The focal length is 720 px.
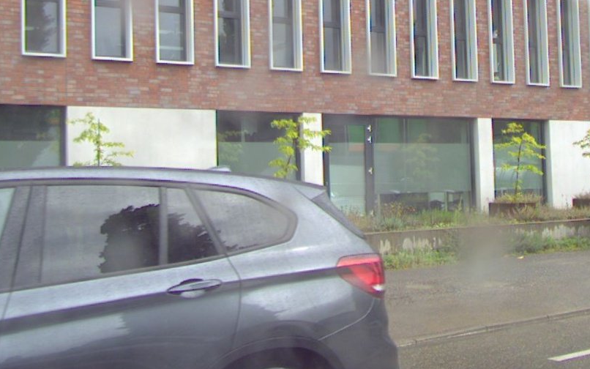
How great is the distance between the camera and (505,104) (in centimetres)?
1999

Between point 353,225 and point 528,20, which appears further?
point 528,20

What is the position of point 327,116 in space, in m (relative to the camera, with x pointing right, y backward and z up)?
(0.79, -17.38, 1.59)

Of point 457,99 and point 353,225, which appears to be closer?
point 353,225

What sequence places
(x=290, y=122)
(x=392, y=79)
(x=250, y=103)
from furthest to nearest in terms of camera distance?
(x=392, y=79) > (x=250, y=103) > (x=290, y=122)

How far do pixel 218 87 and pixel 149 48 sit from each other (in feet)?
5.55

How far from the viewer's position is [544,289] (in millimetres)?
9575

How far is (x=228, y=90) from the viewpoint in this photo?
52.7 ft

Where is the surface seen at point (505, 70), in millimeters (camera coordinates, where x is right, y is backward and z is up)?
(5913, -20088, 3082)

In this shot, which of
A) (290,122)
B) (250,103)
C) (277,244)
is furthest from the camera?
(250,103)

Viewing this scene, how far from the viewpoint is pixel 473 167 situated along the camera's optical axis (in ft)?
64.2

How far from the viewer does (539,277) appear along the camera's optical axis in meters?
10.9

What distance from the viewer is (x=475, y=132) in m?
19.6

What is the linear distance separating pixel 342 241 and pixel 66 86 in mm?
11944

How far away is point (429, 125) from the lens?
2698 cm

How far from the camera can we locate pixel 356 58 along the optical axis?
17655 millimetres

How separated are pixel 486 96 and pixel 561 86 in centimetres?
295

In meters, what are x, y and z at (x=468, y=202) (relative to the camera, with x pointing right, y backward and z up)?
(4.36, -18.22, -0.42)

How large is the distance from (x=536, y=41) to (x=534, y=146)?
2.94m

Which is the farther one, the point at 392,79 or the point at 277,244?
the point at 392,79

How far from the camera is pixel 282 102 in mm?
16636

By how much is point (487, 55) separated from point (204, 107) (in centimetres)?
847

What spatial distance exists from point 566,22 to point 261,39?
1043 cm
